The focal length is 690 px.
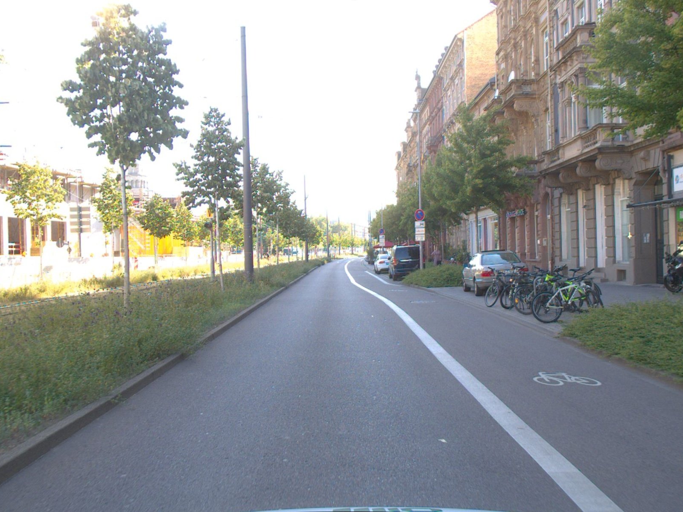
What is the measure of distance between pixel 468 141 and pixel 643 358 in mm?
22948

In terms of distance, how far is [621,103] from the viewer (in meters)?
11.5

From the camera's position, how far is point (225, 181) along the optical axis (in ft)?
71.2

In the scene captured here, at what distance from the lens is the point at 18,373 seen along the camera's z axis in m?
6.45

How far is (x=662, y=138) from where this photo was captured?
12598mm

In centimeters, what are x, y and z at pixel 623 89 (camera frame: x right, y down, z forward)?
(495, -280, 1203)

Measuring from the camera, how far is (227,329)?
13.6 meters

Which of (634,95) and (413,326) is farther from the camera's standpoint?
(413,326)

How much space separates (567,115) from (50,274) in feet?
82.7

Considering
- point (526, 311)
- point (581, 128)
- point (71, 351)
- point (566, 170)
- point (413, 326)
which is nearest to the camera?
point (71, 351)

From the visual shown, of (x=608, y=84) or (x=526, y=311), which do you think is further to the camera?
(x=526, y=311)

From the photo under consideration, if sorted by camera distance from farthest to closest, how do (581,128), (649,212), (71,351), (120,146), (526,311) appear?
1. (581,128)
2. (649,212)
3. (526,311)
4. (120,146)
5. (71,351)

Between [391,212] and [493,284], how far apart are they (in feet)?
139

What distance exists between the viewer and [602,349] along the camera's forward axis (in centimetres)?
1045

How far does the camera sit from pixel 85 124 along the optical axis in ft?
38.5

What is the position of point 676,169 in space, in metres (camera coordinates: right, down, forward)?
(10.49, -2.58, 21.42)

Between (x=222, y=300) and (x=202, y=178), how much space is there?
15.8 feet

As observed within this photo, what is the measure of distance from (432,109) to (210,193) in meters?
60.5

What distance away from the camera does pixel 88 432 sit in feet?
19.7

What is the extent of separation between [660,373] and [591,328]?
2.82 metres

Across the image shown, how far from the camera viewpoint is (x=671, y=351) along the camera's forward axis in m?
8.63

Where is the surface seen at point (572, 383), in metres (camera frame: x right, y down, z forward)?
(2.78, 1.47, 8.27)
